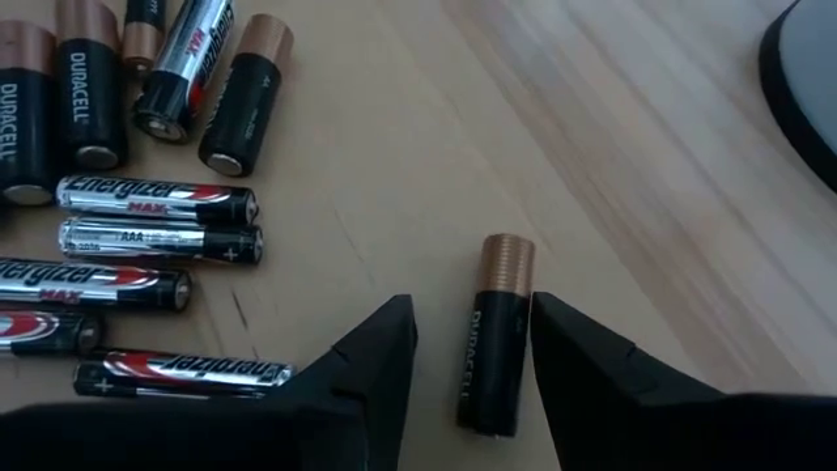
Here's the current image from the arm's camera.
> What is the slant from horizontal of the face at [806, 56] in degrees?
26°
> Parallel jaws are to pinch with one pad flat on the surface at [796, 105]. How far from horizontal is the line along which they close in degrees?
3°
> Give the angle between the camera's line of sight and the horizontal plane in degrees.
66°
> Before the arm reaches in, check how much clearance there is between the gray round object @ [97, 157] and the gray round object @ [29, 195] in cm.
0.9 cm
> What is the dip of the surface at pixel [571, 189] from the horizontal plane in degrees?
0°
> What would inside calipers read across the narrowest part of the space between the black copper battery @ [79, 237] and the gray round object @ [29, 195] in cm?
1.0 cm
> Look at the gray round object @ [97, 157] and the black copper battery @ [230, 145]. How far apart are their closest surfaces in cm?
2.0 cm
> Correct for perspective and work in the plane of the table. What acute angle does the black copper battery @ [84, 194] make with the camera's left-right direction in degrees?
0°
